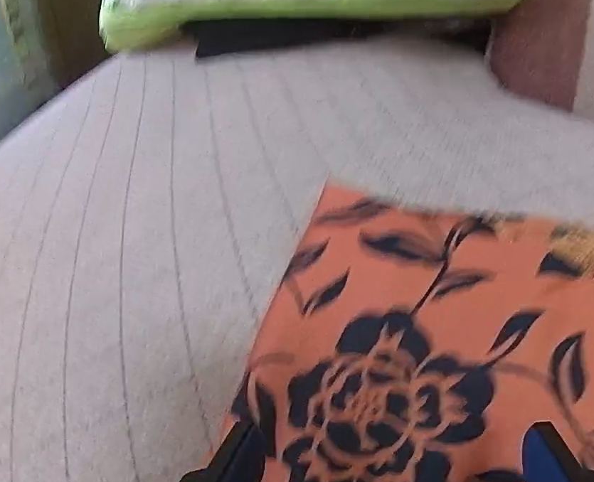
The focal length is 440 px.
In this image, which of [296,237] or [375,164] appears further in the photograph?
[375,164]

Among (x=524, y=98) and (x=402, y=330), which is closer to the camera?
(x=402, y=330)

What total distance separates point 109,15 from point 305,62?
0.967 feet

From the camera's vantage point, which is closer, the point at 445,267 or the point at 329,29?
the point at 445,267

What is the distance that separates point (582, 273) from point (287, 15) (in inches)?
16.48

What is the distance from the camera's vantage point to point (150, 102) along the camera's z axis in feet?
1.387

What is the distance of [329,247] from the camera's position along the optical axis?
0.229m

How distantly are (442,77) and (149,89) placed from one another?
0.308m

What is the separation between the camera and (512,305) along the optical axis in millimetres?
180

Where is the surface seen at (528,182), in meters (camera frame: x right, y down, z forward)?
(0.156, -0.046, 0.271)

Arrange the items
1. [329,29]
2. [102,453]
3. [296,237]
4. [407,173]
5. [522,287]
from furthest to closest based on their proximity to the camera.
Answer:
1. [329,29]
2. [407,173]
3. [296,237]
4. [522,287]
5. [102,453]

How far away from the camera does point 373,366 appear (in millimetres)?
173

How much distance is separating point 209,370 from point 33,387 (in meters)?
0.100

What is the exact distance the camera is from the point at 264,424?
0.162 m

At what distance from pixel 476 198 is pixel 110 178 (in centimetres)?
27.0

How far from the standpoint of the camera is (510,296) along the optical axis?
0.604 ft

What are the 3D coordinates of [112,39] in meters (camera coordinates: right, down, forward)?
(-0.266, -0.284, 0.525)

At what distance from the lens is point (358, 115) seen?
0.347 meters

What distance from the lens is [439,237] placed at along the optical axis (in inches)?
8.73

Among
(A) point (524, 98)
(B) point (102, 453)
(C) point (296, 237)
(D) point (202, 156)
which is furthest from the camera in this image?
(A) point (524, 98)

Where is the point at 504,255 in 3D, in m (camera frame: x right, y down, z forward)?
(0.104, 0.005, 0.204)

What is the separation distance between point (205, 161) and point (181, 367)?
6.86 inches

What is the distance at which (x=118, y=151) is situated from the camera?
1.173ft
